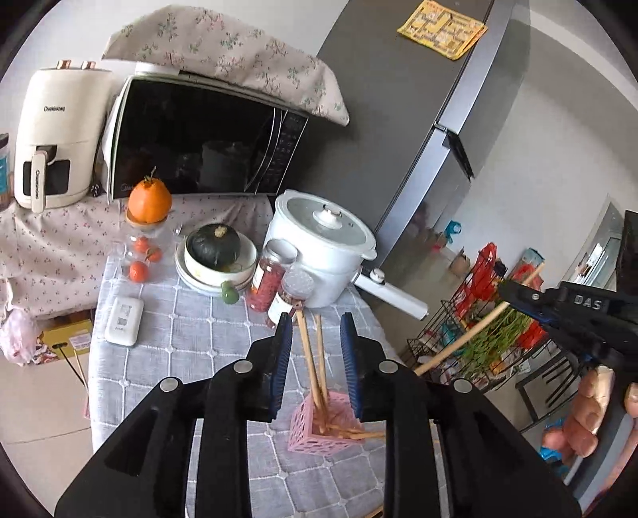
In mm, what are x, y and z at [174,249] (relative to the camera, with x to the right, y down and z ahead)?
(-298, -23, 448)

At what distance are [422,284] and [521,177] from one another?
1.784 meters

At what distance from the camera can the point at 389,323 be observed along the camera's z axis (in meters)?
1.144

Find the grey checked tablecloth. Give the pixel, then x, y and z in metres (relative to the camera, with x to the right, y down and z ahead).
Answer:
(199,342), at (-0.199, 0.137, 0.359)

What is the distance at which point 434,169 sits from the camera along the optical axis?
0.556m

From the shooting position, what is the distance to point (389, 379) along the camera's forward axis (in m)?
0.076

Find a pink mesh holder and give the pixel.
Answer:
[314,431]

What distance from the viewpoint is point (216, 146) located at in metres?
0.455

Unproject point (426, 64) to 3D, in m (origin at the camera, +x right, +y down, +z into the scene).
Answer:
(0.306, -0.558, 0.481)

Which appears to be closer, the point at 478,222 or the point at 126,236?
the point at 126,236

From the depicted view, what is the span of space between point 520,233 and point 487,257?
2256mm

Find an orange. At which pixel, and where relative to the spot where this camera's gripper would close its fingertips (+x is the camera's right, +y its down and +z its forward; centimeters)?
[150, 199], offset (-26.7, -13.2, 18.5)

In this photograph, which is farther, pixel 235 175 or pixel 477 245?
pixel 477 245

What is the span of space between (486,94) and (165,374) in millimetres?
978

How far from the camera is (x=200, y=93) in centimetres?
34.1

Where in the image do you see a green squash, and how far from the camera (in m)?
(218, 255), 0.428 m

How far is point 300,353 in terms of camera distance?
0.439 m

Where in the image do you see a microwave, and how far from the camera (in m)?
[199, 147], 0.428 m

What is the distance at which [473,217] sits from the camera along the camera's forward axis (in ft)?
7.610

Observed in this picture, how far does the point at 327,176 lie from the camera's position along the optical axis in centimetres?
76.4

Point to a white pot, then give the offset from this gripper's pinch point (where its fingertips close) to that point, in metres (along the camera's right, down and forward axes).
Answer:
[319,248], offset (0.001, -0.058, 0.311)

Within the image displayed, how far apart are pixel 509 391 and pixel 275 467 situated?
5.272 ft

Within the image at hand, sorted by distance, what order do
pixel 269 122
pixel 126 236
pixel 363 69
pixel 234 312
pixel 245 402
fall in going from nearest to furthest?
pixel 245 402 → pixel 126 236 → pixel 234 312 → pixel 269 122 → pixel 363 69
